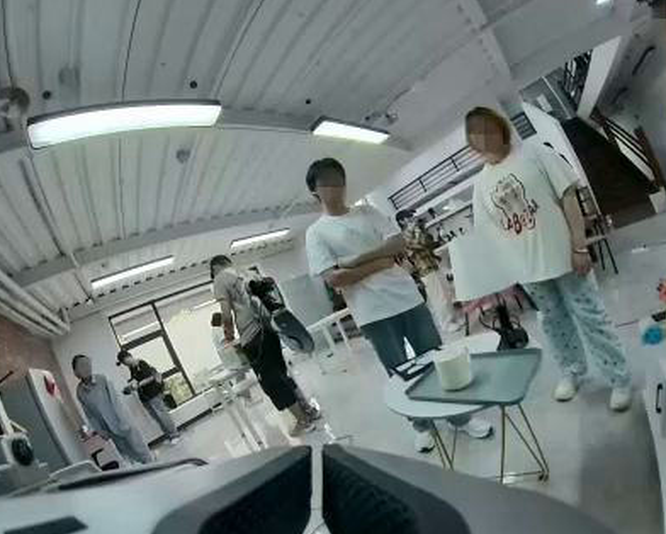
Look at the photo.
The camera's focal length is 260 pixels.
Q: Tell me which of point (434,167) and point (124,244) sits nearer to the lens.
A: Point (124,244)
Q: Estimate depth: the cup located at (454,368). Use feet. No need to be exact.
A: 2 feet
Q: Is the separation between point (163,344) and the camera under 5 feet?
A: No
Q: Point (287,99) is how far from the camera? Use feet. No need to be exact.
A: 8 feet
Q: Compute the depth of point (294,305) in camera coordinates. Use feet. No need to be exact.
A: 17 feet
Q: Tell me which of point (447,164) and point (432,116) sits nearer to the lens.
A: Point (432,116)
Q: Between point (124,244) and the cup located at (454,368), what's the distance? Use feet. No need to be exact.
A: 12 feet
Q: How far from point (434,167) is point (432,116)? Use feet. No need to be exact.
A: 3 feet
